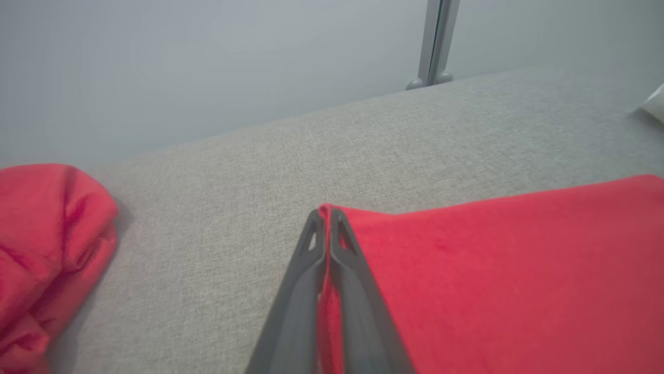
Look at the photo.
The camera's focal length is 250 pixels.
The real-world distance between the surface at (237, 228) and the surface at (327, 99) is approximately 0.444 metres.
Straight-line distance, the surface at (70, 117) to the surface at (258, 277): 0.552 metres.
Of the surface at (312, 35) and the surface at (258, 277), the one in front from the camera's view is the surface at (258, 277).
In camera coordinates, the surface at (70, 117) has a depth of 0.432 metres.
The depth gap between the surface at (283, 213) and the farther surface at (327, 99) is 0.373 metres.
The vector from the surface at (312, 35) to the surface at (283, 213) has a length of 0.412 metres.
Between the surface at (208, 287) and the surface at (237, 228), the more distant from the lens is the surface at (237, 228).
